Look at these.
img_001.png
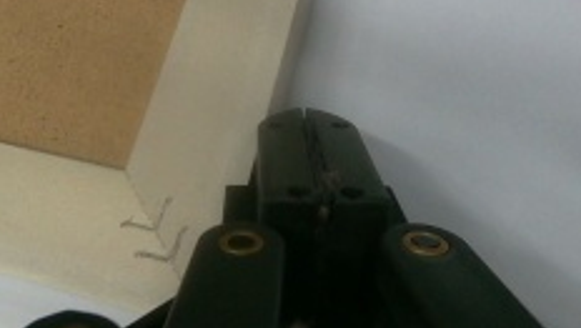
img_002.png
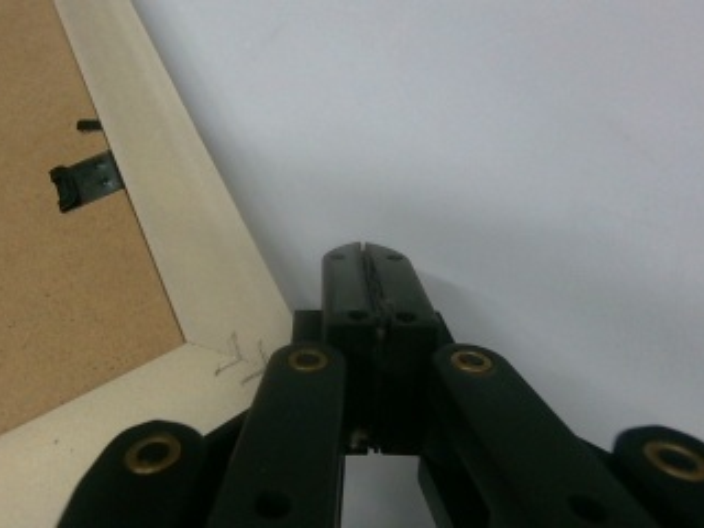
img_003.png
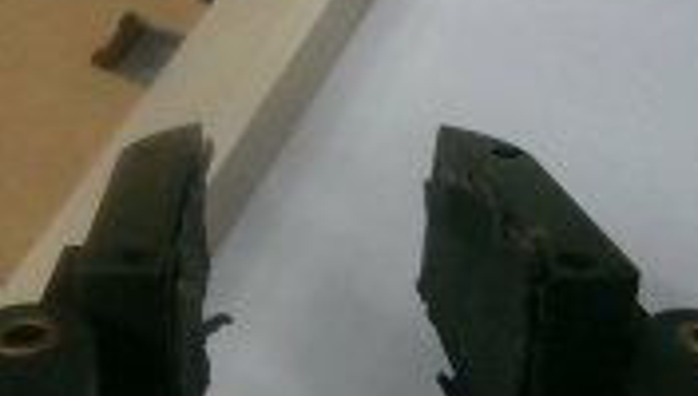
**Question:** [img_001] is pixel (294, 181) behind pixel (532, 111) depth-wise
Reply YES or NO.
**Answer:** NO

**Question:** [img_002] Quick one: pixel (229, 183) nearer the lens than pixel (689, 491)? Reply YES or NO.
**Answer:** NO

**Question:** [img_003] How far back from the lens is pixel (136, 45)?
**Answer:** 177mm.

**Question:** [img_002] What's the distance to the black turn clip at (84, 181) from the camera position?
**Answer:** Its depth is about 146mm.

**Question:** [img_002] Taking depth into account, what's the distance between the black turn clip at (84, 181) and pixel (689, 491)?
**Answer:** About 160mm, straight-line.

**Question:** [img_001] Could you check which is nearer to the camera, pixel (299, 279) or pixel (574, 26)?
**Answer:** That's pixel (299, 279).

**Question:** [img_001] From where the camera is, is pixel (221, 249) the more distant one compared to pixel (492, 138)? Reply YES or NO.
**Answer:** NO

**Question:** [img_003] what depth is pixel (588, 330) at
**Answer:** About 77mm.

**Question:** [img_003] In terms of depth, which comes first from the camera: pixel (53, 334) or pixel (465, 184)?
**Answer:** Pixel (53, 334) is nearer the lens.

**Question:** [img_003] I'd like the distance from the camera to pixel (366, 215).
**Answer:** 170mm, roughly.

